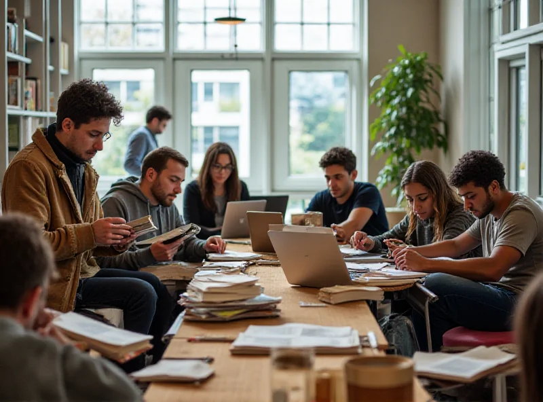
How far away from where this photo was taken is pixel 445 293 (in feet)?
9.11

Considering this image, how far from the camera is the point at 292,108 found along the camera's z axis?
7.20 meters

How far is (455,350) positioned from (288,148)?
507 centimetres

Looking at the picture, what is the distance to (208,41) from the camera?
7.11 metres

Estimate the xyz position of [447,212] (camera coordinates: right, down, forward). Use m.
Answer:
(0.86, 0.06, 3.46)

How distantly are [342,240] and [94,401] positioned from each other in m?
2.82

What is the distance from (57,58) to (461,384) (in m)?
5.35

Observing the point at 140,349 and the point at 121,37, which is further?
the point at 121,37

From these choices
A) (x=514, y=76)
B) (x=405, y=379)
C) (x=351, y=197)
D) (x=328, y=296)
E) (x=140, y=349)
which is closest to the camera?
(x=405, y=379)

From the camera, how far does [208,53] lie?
7.07 m

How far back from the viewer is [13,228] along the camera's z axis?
133 cm

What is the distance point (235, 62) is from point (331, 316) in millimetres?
5241

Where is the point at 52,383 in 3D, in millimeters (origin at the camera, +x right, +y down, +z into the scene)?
(-380, 316, 1222)

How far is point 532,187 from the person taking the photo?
4.98 metres

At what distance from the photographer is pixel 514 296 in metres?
2.84

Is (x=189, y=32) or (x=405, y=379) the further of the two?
(x=189, y=32)

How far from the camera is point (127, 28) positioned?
23.2ft

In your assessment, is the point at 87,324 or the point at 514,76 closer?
the point at 87,324

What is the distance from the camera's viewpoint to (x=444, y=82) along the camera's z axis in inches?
257

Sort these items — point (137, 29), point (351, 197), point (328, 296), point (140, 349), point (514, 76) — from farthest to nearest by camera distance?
point (137, 29)
point (514, 76)
point (351, 197)
point (328, 296)
point (140, 349)

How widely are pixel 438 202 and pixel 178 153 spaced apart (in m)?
1.42

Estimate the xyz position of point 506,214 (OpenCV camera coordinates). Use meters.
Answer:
(0.97, 0.05, 2.92)

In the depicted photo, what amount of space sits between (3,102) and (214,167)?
4.92 ft
